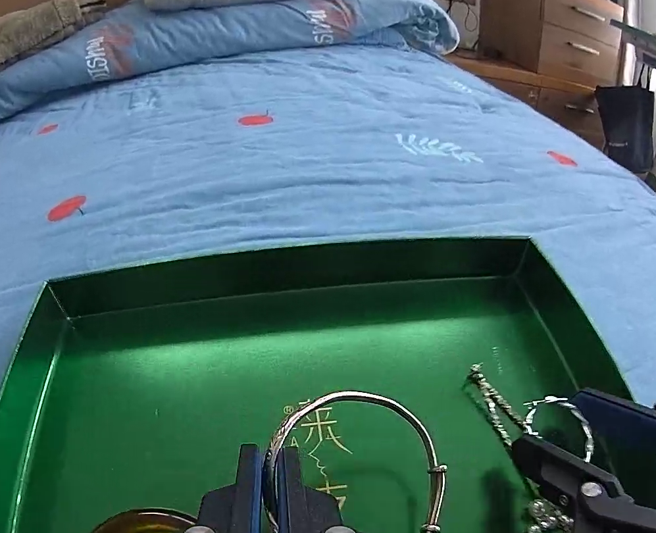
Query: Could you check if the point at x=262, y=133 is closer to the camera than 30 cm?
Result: No.
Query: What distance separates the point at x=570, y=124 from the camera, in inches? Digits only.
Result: 54.6
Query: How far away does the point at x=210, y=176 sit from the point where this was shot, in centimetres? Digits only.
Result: 36.1
